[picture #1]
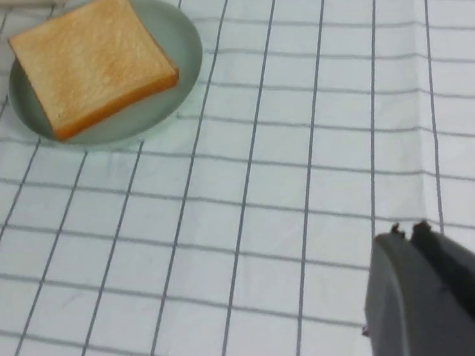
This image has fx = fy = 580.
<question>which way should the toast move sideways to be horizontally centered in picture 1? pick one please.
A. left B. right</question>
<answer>B</answer>
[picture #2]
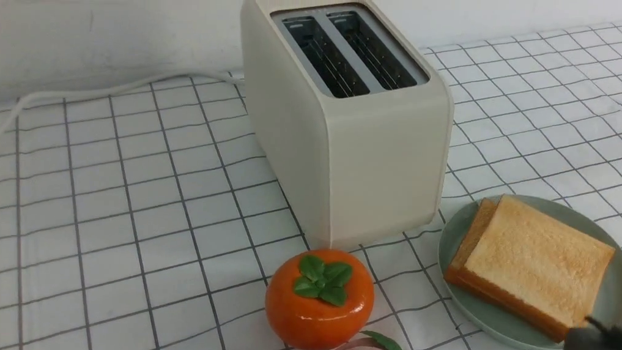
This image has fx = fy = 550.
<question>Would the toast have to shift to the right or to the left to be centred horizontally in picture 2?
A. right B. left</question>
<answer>B</answer>
